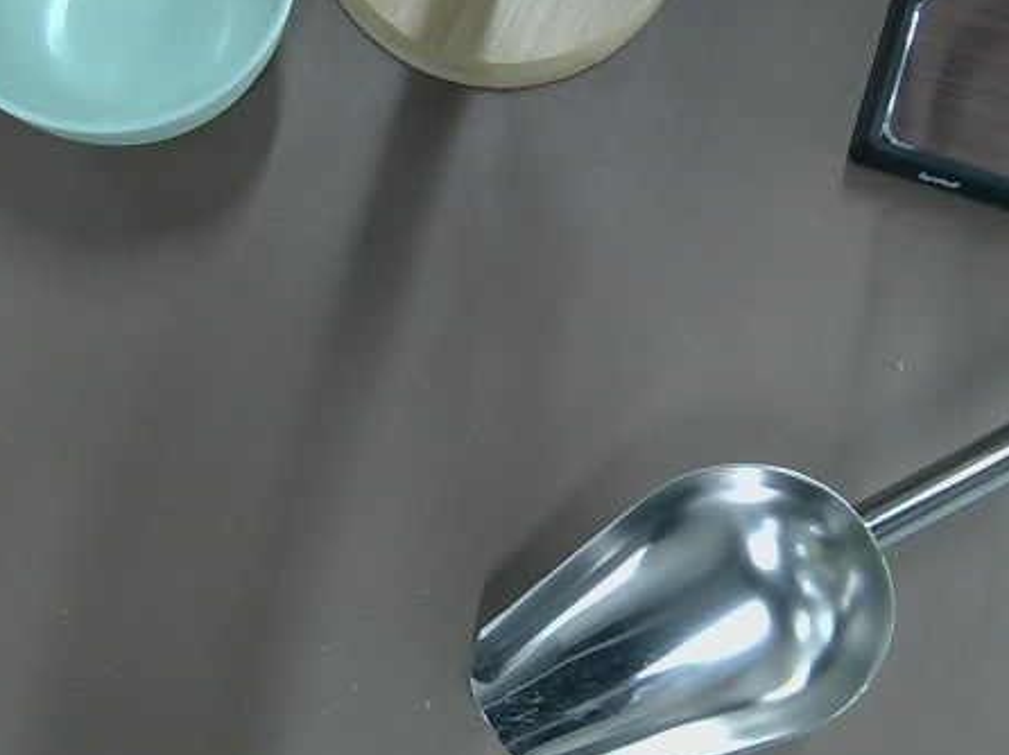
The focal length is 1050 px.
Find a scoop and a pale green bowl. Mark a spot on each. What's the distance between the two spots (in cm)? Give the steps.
Scoop: pixel (720, 620), depth ≈ 37.3 cm
Pale green bowl: pixel (107, 30), depth ≈ 40.2 cm
Gap in the image plane ≈ 31.7 cm
Depth gap = 40.2 - 37.3 = 2.9 cm
Straight-line distance = sqrt(gap in the image plane^2 + depth gap^2) = sqrt(31.7^2 + 2.9^2) = 31.8 cm
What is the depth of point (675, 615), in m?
0.37
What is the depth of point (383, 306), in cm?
40.5
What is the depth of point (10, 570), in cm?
39.5
